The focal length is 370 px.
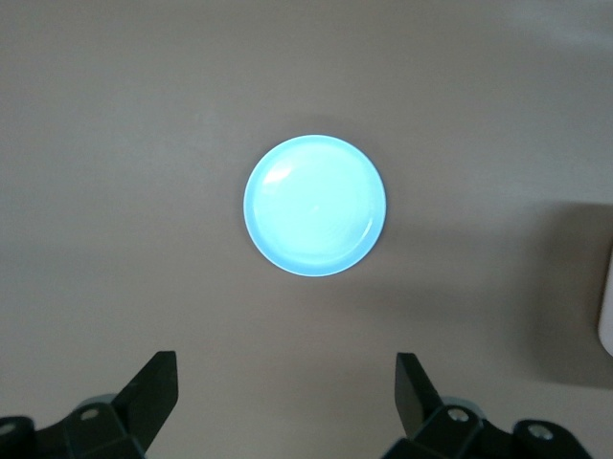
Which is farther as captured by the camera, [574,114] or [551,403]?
[551,403]

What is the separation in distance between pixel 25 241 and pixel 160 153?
23.4cm

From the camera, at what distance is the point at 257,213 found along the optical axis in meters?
0.50

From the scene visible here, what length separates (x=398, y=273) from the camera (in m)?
0.51

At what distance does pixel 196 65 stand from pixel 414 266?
0.40 metres

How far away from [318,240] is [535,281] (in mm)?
306

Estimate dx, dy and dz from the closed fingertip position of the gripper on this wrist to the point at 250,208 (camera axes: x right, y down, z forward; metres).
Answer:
(-0.068, -0.095, 0.331)

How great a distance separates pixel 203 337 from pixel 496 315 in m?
0.41

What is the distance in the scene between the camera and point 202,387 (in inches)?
21.17

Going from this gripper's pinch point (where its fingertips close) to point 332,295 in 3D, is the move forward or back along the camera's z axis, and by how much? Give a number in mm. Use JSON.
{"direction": "forward", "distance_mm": 354}

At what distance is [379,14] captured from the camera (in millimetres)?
477

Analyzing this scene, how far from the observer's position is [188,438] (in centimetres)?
54.7

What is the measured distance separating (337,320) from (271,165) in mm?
232

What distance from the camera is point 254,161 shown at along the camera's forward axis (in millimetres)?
501

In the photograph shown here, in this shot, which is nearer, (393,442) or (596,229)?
(596,229)

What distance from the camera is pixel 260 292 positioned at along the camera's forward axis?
0.52 m

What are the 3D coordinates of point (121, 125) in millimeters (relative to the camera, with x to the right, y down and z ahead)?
(-256, -147, 500)

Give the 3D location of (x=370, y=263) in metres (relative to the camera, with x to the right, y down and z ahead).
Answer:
(0.083, 0.041, 0.512)

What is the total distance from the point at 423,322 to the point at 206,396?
331 millimetres

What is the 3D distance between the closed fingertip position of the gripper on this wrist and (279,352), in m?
0.38

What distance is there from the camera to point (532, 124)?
0.49 m

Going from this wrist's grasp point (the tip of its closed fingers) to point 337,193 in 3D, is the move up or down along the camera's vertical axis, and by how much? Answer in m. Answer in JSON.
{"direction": "up", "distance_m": 0.116}

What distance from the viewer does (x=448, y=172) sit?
1.627ft

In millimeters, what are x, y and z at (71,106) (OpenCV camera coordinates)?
(-323, -173, 499)

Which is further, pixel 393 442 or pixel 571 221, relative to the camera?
pixel 393 442
